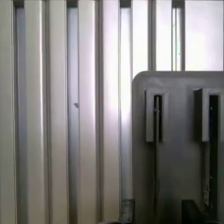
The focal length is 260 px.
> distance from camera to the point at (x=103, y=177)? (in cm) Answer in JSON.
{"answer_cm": 19.7}
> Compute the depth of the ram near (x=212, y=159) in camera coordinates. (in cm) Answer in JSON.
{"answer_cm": 16.0}
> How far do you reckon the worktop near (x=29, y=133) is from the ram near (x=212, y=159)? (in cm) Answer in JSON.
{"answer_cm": 13.5}
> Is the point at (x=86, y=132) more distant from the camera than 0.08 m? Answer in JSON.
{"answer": true}
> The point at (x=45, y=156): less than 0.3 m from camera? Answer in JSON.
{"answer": true}
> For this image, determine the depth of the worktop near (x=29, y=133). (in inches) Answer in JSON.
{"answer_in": 8.0}
